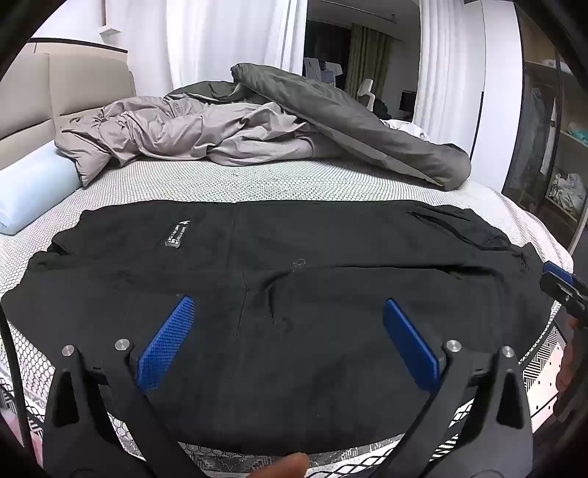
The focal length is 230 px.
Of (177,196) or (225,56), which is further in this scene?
(225,56)

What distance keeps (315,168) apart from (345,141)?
0.133 metres

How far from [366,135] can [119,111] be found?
0.946 metres

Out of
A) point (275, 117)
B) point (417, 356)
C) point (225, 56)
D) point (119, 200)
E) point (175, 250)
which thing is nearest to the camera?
point (417, 356)

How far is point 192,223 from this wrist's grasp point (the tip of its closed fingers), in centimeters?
28.6

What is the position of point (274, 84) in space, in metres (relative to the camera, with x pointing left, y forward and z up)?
(0.049, 0.689, 0.577)

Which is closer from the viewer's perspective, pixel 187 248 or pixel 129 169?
pixel 187 248

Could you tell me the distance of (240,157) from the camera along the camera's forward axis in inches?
25.77

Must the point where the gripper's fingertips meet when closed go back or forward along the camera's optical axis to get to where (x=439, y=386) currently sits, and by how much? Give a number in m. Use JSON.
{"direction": "back", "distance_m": 0.081}

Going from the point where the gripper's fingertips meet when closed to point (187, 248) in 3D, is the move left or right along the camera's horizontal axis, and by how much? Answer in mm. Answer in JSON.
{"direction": "left", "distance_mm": 146}

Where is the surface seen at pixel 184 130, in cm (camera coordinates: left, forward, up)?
(33.3, 61.7, 35.7)

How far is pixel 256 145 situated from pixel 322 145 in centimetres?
22.2

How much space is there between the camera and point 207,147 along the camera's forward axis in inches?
25.48

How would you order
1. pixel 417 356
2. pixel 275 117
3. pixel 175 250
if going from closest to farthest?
1. pixel 417 356
2. pixel 175 250
3. pixel 275 117

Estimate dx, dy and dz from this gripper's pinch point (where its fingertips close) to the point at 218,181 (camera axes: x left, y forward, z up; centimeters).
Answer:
(18.4, 44.1, 19.5)

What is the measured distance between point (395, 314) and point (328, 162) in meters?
0.720

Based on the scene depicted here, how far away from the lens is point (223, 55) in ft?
4.558

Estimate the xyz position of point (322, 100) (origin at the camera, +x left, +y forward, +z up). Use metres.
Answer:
(-0.110, 0.621, 0.452)

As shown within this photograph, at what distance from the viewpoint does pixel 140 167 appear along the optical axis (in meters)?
0.643

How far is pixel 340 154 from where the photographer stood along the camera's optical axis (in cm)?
74.5

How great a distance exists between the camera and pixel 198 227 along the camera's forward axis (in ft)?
1.155

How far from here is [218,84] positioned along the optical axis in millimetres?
849

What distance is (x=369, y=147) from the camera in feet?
2.048

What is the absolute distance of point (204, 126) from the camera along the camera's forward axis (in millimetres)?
623

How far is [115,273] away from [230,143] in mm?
535

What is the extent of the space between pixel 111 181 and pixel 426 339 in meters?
0.831
